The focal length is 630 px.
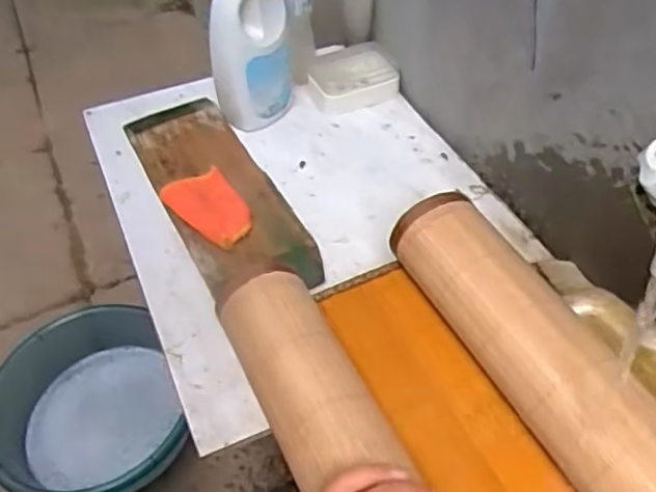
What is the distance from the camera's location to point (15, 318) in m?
1.208

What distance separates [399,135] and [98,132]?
44.0cm

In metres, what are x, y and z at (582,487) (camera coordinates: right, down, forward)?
(0.192, 0.182, 0.476)

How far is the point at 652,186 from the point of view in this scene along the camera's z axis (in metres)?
0.331

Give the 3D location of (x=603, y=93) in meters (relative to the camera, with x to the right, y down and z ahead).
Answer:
(0.258, -0.143, 0.591)

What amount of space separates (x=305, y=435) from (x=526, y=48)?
0.452 metres

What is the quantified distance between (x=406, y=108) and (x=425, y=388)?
19.31 inches

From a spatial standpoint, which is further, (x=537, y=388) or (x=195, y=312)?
(x=195, y=312)

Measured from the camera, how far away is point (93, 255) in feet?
4.187

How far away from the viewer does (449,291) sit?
58.5 cm

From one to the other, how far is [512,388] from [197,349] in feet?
1.065

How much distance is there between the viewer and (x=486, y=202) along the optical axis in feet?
2.643

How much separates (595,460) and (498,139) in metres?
0.418

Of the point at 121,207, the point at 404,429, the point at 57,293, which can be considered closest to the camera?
the point at 404,429

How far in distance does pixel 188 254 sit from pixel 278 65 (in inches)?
11.88

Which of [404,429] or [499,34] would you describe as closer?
[404,429]

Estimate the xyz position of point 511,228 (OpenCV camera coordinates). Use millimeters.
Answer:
(225, -21, 774)

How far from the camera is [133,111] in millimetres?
944

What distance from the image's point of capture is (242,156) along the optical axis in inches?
34.47

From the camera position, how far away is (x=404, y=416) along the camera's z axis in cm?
56.1

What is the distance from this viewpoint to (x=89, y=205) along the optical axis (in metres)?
1.390

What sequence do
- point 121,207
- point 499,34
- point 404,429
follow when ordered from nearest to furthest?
1. point 404,429
2. point 499,34
3. point 121,207

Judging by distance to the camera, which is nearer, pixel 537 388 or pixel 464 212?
pixel 537 388
